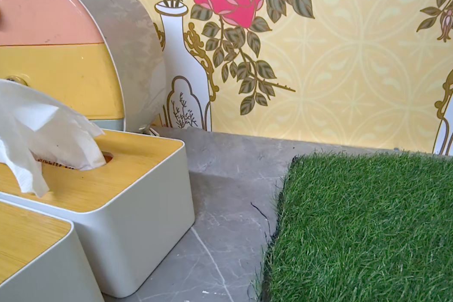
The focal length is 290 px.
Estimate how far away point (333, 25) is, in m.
0.46
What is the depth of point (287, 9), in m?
0.47
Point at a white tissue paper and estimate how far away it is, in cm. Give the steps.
Location: (39, 128)
Edges: (8, 165), (47, 95)
Apparent size = sqrt((47 - 8)^2 + (165 - 95)^2) = 80 px
Physical size: about 5.5 cm
Depth = focal length * physical size / apparent size = 290 * 5.5 / 80 = 19.9 cm
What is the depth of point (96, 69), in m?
0.34
